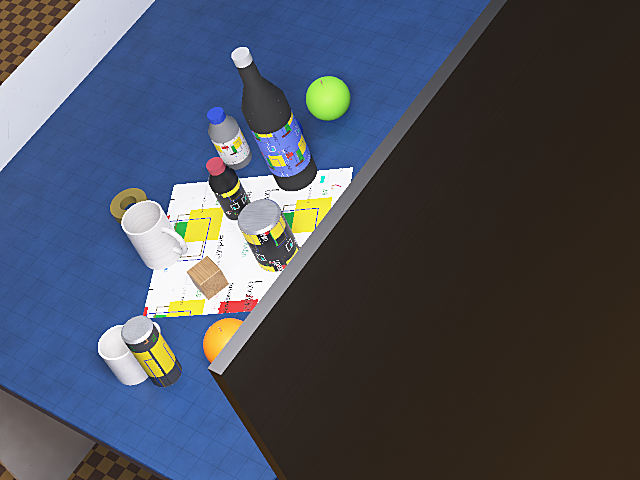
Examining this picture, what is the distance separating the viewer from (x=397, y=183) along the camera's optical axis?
1693 mm

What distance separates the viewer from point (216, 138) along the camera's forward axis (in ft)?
8.083

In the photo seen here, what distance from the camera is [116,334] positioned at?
228.7 centimetres

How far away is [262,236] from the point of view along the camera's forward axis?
7.455 ft

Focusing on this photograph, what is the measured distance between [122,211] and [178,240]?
0.197 metres

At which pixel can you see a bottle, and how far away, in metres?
[274, 127], 2.329 metres

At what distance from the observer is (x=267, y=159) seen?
7.879ft

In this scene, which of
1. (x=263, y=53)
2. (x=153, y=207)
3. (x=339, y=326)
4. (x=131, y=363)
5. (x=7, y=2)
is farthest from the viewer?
(x=7, y=2)

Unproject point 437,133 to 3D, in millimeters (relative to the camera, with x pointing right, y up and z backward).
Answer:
(143, 130, -1730)

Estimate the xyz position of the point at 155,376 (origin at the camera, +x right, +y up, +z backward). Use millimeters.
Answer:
(-260, -216, -2240)

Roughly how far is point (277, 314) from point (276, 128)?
798 millimetres

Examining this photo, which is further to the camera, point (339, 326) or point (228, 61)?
point (228, 61)

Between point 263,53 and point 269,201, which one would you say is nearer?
point 269,201

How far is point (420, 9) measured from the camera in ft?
8.671

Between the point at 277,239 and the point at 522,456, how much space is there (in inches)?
20.55

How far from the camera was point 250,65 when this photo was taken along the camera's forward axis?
7.402 feet

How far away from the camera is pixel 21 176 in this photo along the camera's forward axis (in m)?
2.679

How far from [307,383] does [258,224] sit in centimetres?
63.7
